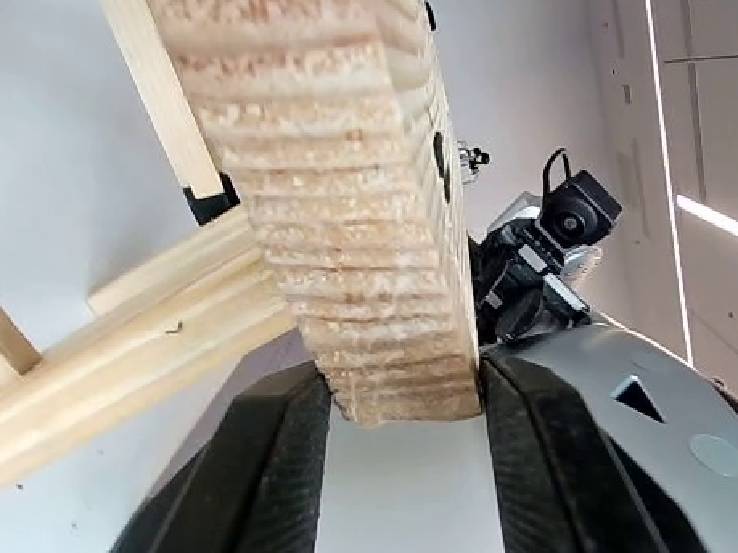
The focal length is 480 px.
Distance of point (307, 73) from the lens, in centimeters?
I'd say 7 cm.

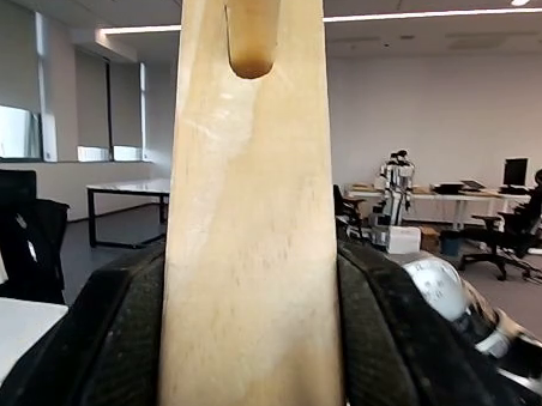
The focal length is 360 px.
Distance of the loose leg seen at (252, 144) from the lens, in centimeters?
I'd say 9 cm.

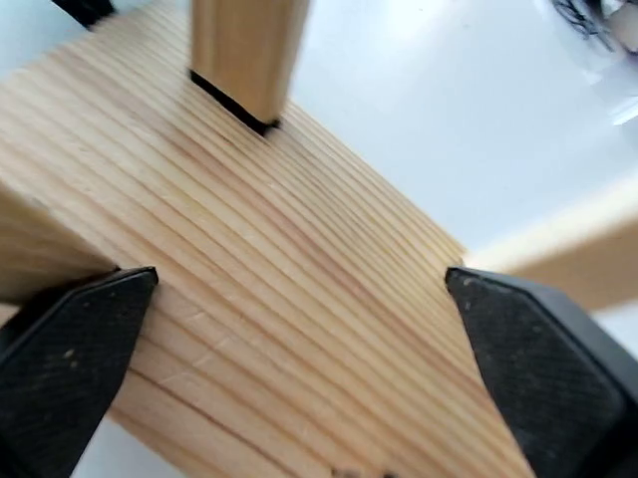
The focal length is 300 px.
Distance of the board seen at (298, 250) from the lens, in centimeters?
I'd say 11 cm.

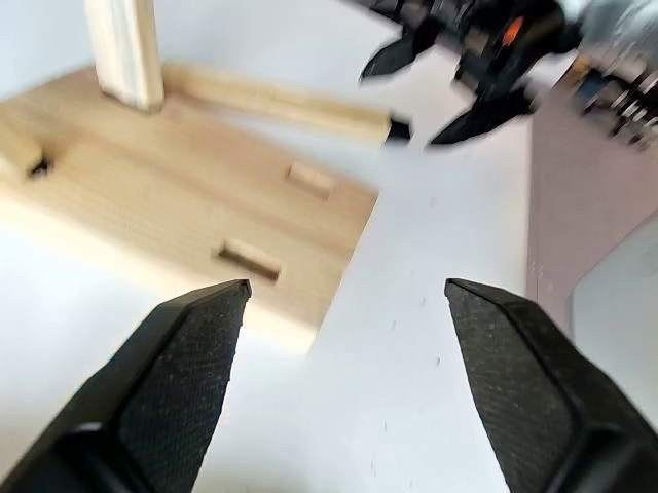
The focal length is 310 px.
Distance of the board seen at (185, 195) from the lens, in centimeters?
I'd say 19 cm.

